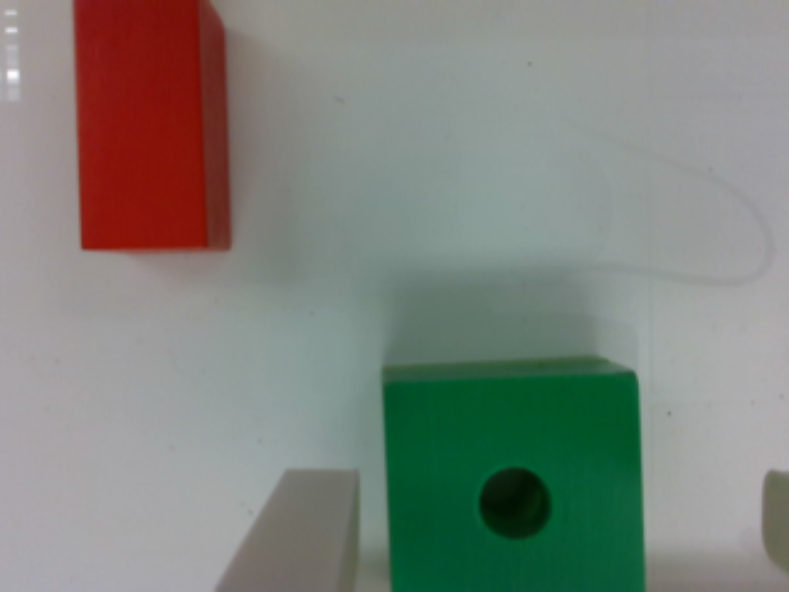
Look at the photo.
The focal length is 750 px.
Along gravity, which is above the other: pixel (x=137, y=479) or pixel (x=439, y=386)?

Of pixel (x=137, y=479) and pixel (x=439, y=386), pixel (x=439, y=386) is higher.

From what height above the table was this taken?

The camera is 20.4 cm above the table.

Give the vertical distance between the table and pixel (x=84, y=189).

Pixel (x=84, y=189) is 2.9 cm above the table.

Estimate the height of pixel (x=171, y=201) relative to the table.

Pixel (x=171, y=201) is 2.8 cm above the table.

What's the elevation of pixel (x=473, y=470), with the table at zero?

Measured up from the table, pixel (x=473, y=470) is at 3.1 cm.

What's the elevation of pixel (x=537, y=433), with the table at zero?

Relative to the table, the height of pixel (x=537, y=433) is 3.1 cm.

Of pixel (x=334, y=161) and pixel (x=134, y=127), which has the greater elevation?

Of pixel (x=334, y=161) and pixel (x=134, y=127), pixel (x=134, y=127) is higher.

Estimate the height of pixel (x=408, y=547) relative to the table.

Measured up from the table, pixel (x=408, y=547) is at 3.1 cm.

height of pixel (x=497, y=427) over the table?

Pixel (x=497, y=427) is 3.1 cm above the table.

